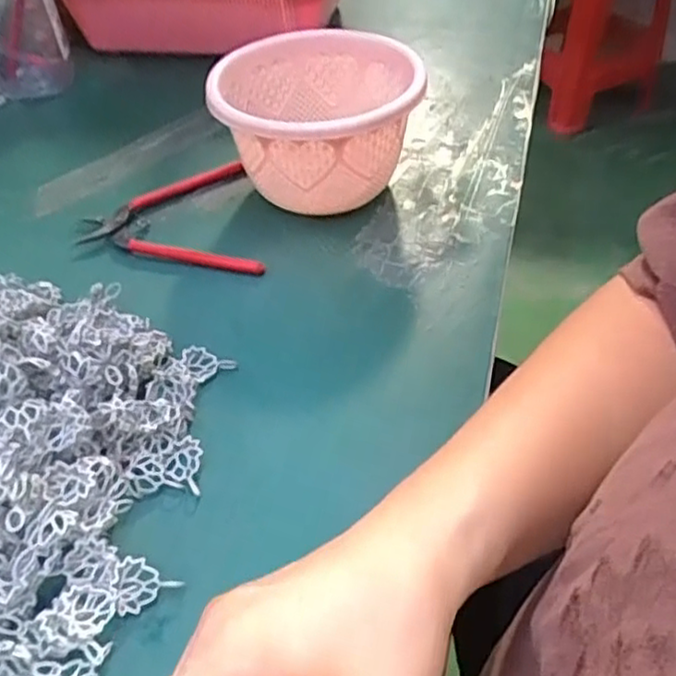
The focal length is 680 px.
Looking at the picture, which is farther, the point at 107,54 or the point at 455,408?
the point at 107,54

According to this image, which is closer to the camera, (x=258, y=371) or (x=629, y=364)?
(x=629, y=364)

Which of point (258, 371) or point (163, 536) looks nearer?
point (163, 536)

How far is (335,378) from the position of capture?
1.293 feet

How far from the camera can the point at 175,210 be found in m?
0.506

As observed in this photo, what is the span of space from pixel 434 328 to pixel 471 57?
0.375 metres

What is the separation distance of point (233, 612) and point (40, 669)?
0.125 m

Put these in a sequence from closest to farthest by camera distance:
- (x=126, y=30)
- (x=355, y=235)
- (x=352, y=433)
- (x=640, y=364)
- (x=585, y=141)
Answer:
(x=640, y=364) < (x=352, y=433) < (x=355, y=235) < (x=126, y=30) < (x=585, y=141)

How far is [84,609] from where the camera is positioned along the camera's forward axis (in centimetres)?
29.3

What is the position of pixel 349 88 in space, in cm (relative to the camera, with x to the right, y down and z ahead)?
(0.9, -19.3, 52.7)

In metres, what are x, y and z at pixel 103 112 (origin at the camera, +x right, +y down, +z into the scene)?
(-0.217, -0.209, 0.632)

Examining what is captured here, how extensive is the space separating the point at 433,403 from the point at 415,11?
521 millimetres

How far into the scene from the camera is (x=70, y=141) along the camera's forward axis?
60.4 centimetres

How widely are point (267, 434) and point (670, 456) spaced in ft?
0.711

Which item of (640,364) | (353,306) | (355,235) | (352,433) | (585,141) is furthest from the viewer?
(585,141)

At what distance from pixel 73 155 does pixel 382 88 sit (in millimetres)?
270

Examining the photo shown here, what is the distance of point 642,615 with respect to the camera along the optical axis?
17.9 cm

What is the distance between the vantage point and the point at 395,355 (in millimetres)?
404

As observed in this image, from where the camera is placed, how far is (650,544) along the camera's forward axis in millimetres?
187

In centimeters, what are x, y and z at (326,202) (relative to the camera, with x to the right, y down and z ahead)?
(-0.8, -9.5, 47.8)

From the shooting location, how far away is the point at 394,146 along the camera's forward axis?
1.527ft

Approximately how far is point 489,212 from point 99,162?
324 millimetres

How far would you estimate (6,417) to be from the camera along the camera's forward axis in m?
0.315
